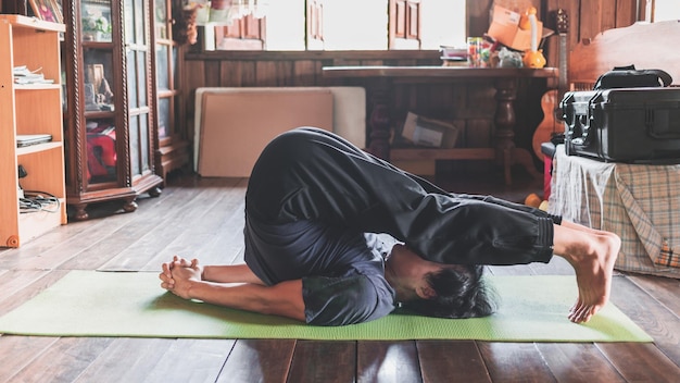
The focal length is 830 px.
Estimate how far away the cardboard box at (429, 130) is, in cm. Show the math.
Edge pixels: (403, 125), (456, 140)
Physical size ≈ 36.0 cm
Apparent size = √((456 - 403)² + (140 - 125)²) = 55 px
Depth = focal length · physical size / apparent size = 830 · 36.0 / 55 = 543.3 cm
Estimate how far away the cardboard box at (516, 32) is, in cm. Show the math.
Edge pixels: (490, 23), (541, 38)
Physical size ≈ 33.3 cm
Apparent size = √((541 - 490)² + (38 - 23)²) = 53 px
Depth = focal length · physical size / apparent size = 830 · 33.3 / 53 = 521.5 cm
